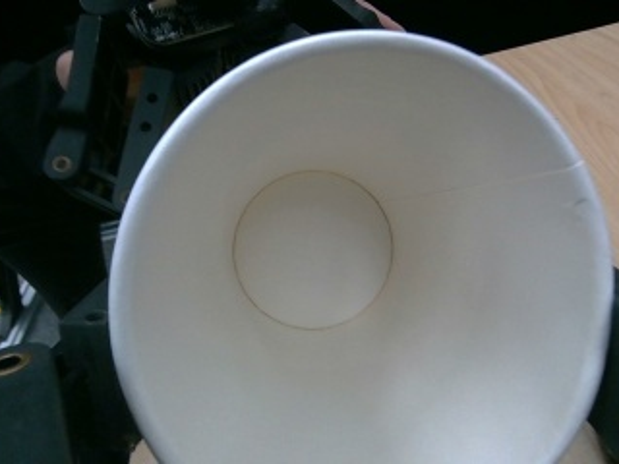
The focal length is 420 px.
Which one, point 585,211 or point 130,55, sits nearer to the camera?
point 585,211

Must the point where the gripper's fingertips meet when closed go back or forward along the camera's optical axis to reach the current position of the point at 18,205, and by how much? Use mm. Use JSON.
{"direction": "forward", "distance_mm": 205}

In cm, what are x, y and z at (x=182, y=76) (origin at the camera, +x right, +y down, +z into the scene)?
(-4.3, -5.3, 14.2)

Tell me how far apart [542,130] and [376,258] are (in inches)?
1.93

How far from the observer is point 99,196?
128mm

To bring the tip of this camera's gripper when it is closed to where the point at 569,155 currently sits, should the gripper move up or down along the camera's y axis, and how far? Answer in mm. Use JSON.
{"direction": "up", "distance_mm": 18}

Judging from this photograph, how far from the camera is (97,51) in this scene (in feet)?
0.43

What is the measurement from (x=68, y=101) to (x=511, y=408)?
0.14m

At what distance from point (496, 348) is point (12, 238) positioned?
1.323ft

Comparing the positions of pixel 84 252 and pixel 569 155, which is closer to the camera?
pixel 569 155

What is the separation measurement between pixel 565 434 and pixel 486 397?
1.3cm

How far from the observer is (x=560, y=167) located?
0.07 metres

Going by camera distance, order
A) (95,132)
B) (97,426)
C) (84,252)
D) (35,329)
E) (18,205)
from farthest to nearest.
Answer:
(35,329) > (84,252) > (18,205) > (95,132) > (97,426)

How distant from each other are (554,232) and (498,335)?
2.1 cm

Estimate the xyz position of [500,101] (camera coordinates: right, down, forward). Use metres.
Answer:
(0.029, -0.020, 0.064)

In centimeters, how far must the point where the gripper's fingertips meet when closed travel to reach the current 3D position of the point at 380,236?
1.3

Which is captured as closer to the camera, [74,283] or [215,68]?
[215,68]

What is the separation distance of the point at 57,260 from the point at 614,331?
445 mm

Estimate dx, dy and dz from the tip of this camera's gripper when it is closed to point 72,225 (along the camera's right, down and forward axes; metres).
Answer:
(-0.212, -0.012, 0.247)

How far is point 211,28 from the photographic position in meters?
0.14

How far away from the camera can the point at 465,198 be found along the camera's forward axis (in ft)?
0.26

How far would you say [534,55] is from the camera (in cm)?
43.8

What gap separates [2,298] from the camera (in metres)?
1.13

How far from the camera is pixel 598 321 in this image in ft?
0.20

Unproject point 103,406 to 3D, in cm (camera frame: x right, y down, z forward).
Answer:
(-3.1, 2.6, 6.3)

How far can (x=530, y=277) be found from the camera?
0.233ft

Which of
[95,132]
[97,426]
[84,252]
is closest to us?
[97,426]
